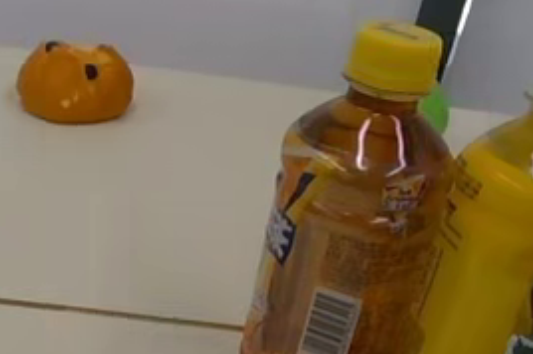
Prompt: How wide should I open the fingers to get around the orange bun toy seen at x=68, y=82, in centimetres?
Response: About 5.6 cm, judging by the image.

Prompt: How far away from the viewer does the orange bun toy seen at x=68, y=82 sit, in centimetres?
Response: The camera is 54.5 cm from the orange bun toy seen at x=68, y=82.

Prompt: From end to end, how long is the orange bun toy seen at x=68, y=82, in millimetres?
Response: around 81 mm

